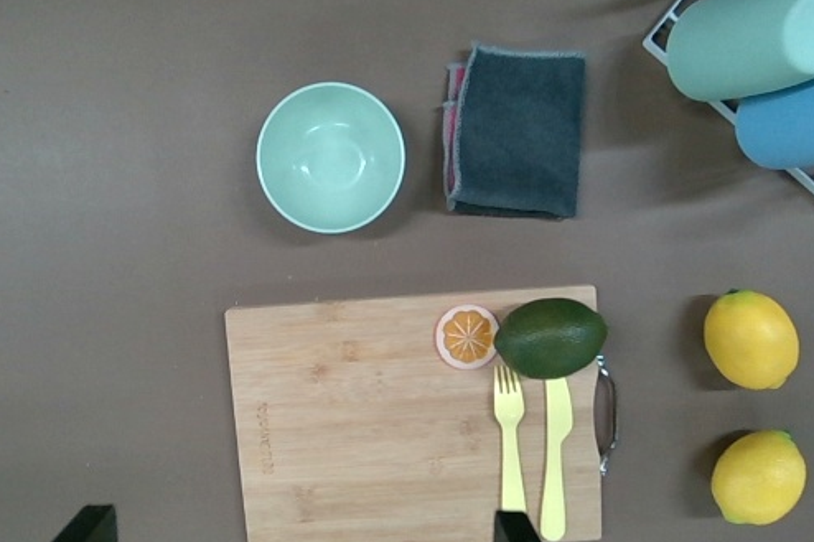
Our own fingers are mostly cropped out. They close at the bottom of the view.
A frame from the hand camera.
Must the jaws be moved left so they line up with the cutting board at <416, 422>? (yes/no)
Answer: no
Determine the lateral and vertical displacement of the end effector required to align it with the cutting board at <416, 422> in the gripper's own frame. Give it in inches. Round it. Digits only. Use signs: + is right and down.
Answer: (3, 4)
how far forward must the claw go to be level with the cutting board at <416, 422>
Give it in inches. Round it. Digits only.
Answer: 16
